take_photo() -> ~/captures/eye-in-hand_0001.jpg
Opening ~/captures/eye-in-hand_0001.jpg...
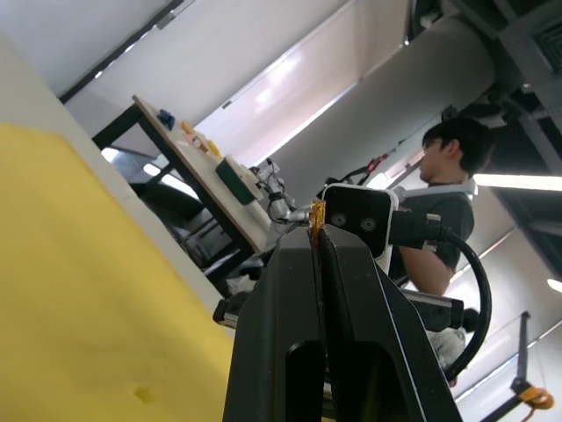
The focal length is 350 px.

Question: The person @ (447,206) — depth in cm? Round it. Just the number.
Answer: 98

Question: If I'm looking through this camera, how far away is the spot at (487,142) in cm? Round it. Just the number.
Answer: 108

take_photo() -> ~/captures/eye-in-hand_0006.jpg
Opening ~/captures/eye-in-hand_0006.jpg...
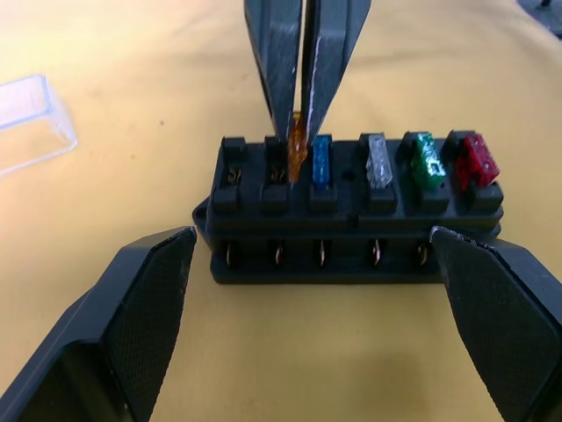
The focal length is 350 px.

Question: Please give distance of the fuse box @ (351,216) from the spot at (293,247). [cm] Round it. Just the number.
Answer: 2

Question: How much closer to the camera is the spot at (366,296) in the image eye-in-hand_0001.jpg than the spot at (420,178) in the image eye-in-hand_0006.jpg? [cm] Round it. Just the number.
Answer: 5

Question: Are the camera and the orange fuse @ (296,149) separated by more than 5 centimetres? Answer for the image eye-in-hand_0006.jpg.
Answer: Yes

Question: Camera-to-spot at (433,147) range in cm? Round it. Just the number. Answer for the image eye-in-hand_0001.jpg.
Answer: 112

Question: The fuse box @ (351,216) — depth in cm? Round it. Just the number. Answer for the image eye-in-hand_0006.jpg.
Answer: 11

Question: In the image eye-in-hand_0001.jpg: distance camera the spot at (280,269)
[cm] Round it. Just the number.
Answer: 7

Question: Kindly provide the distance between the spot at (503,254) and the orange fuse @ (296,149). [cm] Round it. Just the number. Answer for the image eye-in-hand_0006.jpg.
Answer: 6

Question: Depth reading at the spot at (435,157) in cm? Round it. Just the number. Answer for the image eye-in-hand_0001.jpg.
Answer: 111

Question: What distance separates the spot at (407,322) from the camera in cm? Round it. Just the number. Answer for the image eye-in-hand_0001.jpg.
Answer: 6

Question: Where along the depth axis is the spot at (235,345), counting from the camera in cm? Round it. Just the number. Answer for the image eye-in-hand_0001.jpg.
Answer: 6

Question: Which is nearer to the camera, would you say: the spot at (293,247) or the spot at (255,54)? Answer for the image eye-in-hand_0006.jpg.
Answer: spot at (255,54)

